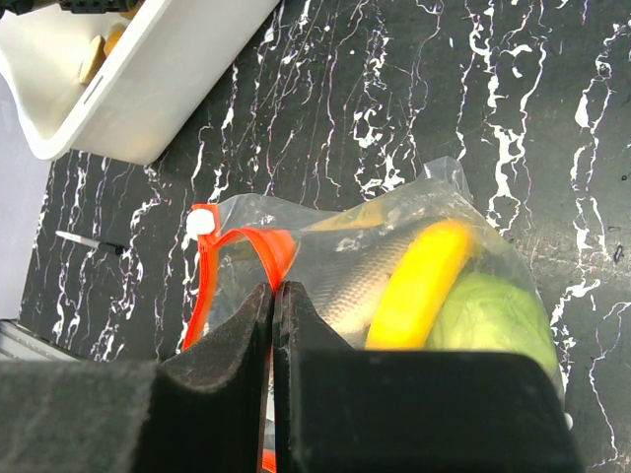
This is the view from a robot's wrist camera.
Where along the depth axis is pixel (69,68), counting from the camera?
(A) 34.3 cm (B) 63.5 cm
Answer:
(B)
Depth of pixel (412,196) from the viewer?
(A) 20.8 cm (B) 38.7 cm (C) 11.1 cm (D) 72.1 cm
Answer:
(B)
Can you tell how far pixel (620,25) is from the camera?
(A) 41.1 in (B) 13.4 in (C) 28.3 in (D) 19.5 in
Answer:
(B)
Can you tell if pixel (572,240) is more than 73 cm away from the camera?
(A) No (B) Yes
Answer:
(A)
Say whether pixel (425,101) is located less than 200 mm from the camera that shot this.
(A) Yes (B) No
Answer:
(B)
